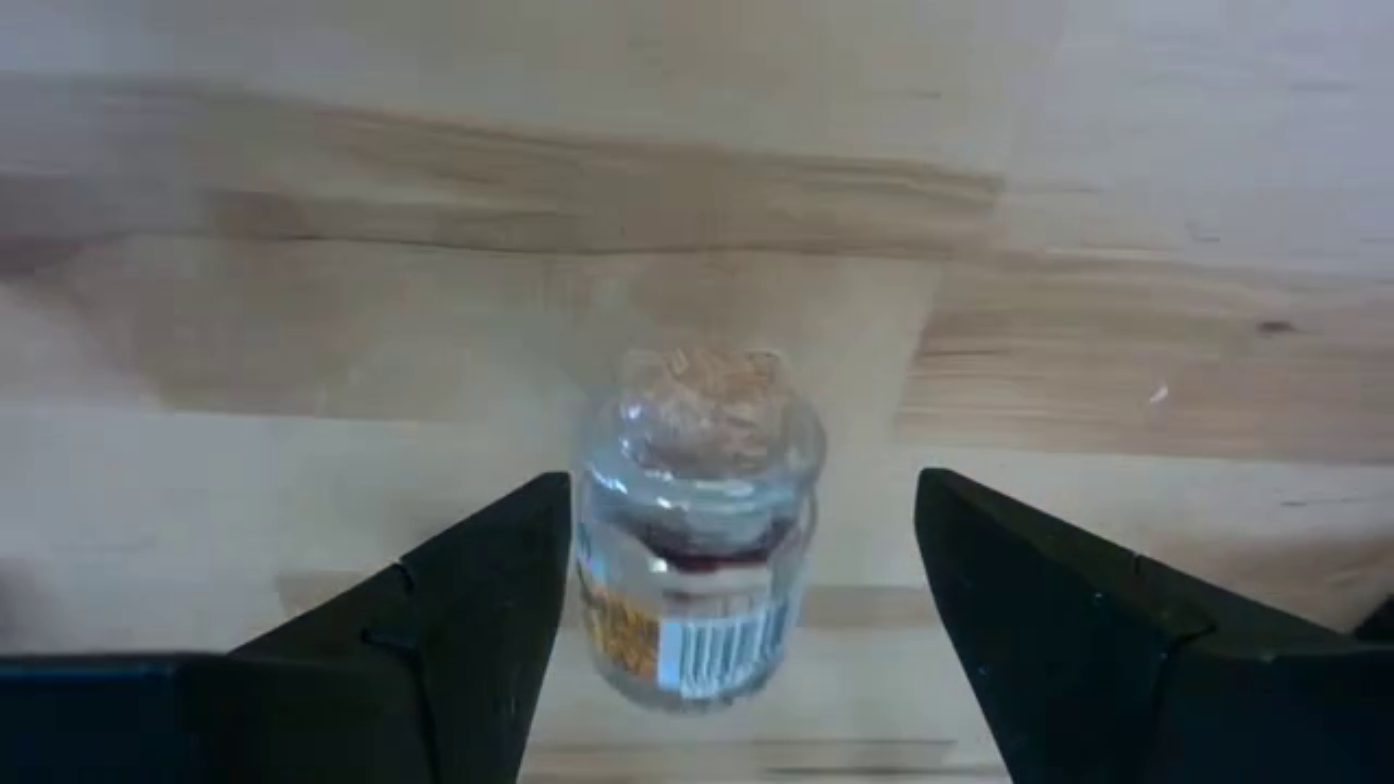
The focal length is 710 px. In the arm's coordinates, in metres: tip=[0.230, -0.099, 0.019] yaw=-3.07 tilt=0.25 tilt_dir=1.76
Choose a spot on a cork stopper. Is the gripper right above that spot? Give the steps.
Cork stopper: at (711, 401)
Spot straight below the gripper: (761, 506)
Gap right in the picture ~ -0.008 m
Gap up in the picture ~ 0.015 m
Picture right, in the arm's axes = (cos(yaw), sin(yaw)) = (cos(-3.07), sin(-3.07)) = (-0.997, -0.072)
Picture up, in the arm's axes = (-sin(yaw), cos(yaw)) = (0.072, -0.997)
Move = gap right * picture right + gap up * picture up = -0.008 * (-0.997, -0.072) + 0.015 * (0.072, -0.997) = (0.009, -0.014) m
Goal = tip + move = (0.230, -0.099) + (0.009, -0.014) = (0.239, -0.113) m
Distance to move = sqrt(0.009**2 + (-0.014)**2) = 0.017 m
Lined up (within 0.02 m)? 0.017 < 0.02, so yes
